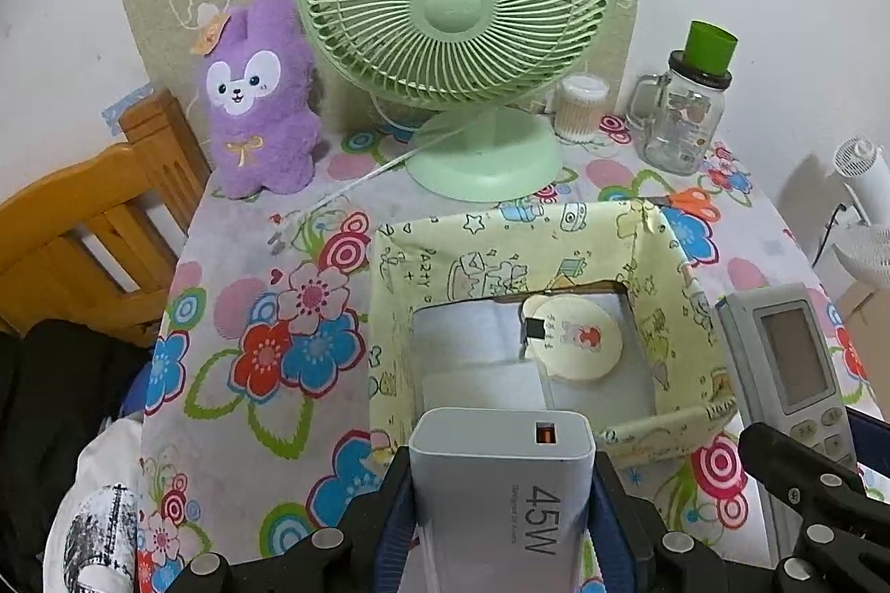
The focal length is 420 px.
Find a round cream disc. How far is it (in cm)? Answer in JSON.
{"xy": [574, 340], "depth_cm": 30.8}
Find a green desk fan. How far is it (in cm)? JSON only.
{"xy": [460, 12], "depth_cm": 19.7}
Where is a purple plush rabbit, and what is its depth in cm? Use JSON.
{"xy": [260, 101], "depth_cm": 31.5}
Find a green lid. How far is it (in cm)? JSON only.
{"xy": [711, 49], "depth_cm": 30.5}
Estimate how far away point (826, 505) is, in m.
0.08
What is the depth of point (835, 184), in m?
0.68
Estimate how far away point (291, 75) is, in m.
0.32
